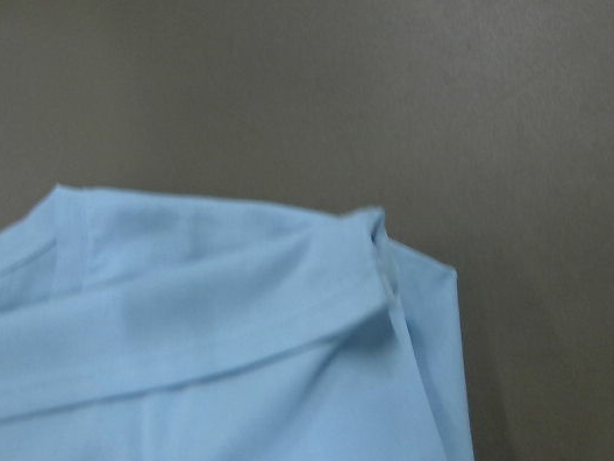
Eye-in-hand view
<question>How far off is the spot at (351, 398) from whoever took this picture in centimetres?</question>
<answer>22.2 centimeters.</answer>
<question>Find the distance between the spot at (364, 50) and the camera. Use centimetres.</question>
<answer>26.1 centimeters.</answer>
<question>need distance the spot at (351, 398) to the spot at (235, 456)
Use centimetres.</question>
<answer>5.8 centimeters.</answer>
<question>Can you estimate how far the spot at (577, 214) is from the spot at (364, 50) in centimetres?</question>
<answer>12.4 centimeters.</answer>
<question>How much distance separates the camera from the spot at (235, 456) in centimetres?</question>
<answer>23.3 centimeters.</answer>
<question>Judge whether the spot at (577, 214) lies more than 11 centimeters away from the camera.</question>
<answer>Yes.</answer>
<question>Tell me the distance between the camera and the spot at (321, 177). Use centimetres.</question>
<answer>25.4 centimeters.</answer>
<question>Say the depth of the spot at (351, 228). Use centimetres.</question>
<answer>23.5 centimeters.</answer>
